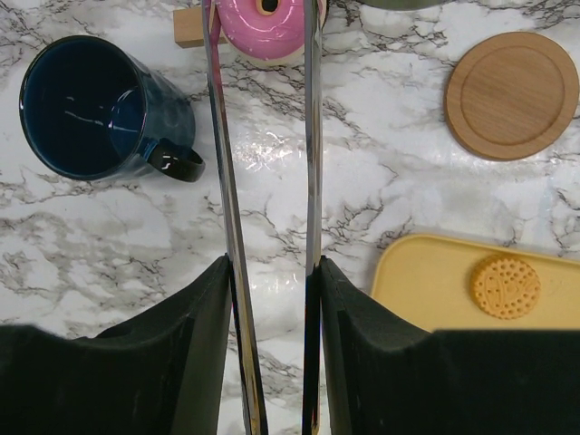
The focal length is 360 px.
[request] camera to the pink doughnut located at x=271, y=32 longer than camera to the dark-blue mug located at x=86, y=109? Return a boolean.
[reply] false
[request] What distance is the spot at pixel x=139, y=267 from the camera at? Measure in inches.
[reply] 12.6
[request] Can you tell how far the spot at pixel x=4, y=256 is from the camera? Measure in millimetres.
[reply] 342
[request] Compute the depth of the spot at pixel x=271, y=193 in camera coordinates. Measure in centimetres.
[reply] 29.5
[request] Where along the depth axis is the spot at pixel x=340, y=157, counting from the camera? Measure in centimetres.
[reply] 28.3
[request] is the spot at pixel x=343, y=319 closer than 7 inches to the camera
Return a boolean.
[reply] true
